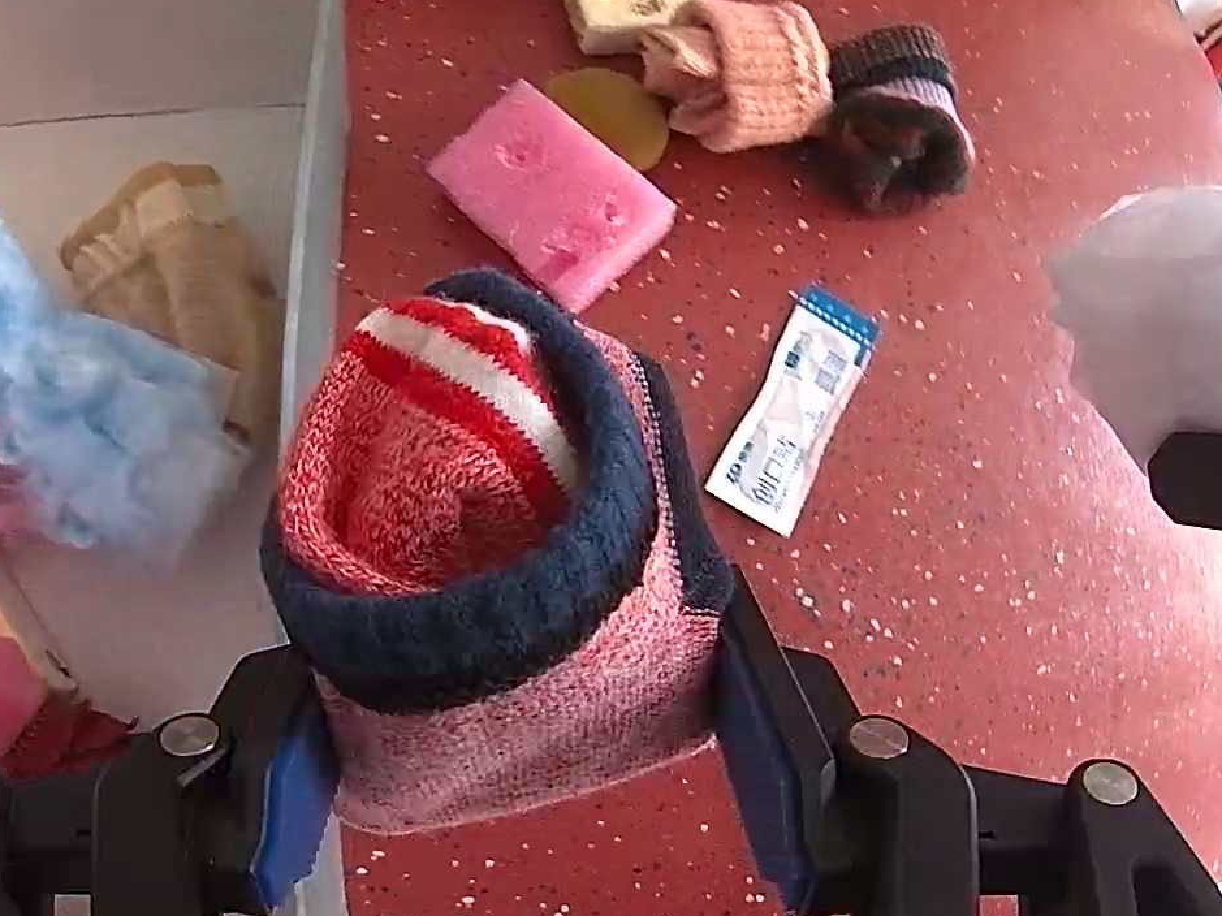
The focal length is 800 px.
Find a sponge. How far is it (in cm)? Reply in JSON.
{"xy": [551, 191], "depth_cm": 25.7}
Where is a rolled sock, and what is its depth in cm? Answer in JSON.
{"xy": [489, 517], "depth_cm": 8.8}
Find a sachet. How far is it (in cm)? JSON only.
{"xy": [795, 432], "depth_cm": 26.9}
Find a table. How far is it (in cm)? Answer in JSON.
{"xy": [1023, 139], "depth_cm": 34.1}
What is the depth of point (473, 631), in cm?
7.7
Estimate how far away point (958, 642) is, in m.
0.26
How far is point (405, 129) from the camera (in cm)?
28.7
